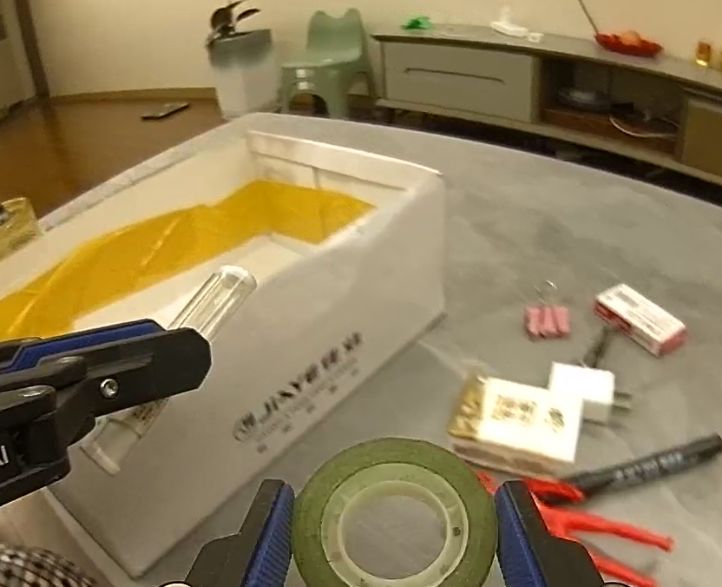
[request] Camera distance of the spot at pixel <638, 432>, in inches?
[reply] 12.1 in
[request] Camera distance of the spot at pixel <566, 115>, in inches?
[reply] 63.2 in
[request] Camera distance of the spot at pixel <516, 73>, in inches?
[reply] 63.0 in
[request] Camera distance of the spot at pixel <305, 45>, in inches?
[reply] 96.6 in
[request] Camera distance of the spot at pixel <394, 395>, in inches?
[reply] 14.2 in
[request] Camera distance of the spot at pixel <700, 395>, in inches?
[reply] 12.7 in
